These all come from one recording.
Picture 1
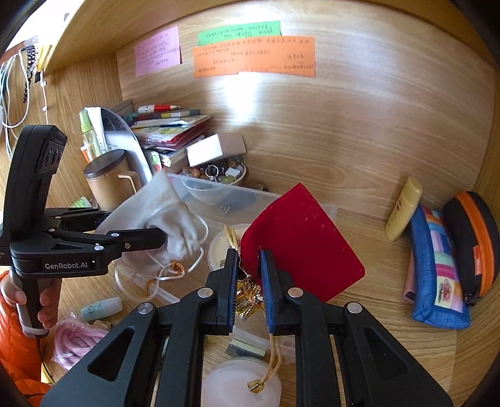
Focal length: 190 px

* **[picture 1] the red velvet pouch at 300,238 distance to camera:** 0.102 metres
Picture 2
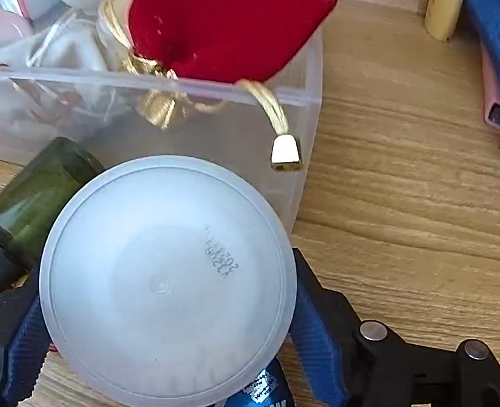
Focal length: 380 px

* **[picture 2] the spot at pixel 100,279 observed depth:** 0.085 metres
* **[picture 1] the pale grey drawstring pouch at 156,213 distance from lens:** 0.165 metres
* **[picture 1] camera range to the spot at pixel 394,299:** 0.173 metres
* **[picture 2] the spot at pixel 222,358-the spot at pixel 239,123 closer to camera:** the spot at pixel 222,358
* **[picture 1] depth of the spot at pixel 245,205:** 0.255 metres
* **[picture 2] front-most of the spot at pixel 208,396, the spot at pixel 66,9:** the spot at pixel 208,396
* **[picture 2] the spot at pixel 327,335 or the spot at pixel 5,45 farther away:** the spot at pixel 5,45
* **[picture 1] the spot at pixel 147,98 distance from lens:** 0.353 metres
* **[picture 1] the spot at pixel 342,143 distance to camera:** 0.252 metres
